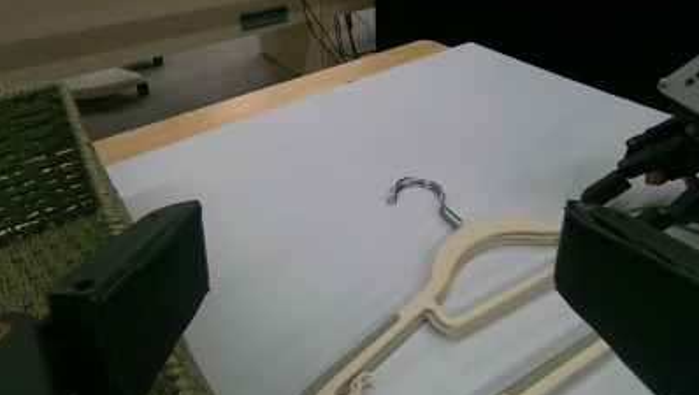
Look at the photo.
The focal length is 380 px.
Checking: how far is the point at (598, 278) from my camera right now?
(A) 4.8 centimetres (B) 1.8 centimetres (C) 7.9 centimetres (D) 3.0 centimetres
C
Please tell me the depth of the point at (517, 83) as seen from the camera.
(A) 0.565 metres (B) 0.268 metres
A
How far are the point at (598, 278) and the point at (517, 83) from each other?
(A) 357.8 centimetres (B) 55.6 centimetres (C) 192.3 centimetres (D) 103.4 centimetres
B
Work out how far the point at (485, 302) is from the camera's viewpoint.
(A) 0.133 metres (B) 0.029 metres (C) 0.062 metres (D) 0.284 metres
D
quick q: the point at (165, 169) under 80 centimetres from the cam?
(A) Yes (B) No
A
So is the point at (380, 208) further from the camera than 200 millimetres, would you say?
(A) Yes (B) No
A
